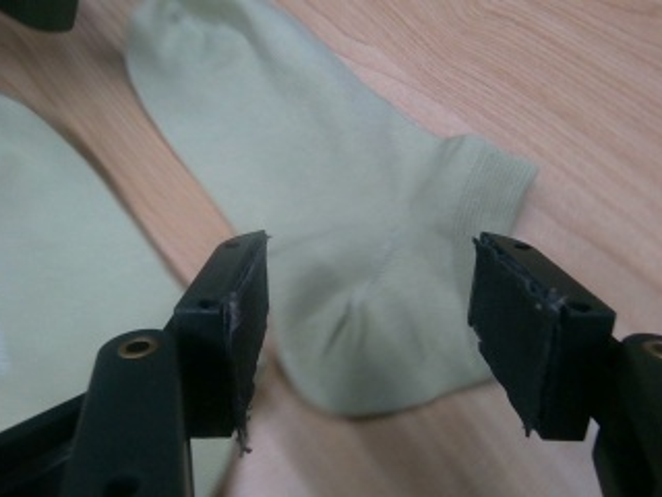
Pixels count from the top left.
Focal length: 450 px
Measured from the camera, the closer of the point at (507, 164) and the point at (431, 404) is the point at (431, 404).
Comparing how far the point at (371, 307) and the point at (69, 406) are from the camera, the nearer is the point at (69, 406).
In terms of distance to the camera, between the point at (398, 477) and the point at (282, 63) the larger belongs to the point at (282, 63).
